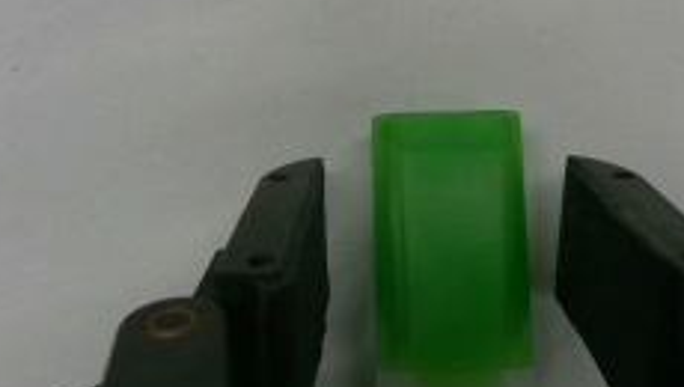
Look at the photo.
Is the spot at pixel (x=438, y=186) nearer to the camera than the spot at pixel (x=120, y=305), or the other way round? the spot at pixel (x=438, y=186)
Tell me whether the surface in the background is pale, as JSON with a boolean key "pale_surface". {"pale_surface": true}
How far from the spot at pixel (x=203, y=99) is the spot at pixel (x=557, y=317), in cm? around 8.5 cm
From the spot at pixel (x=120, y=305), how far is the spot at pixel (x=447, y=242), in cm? around 6.9 cm
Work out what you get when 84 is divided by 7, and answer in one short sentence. 84 divided by 7 is 12.
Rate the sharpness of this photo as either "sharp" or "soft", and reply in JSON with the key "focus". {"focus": "soft"}
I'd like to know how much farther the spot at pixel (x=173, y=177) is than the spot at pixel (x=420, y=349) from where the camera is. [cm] around 3.2 cm
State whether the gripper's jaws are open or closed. Open
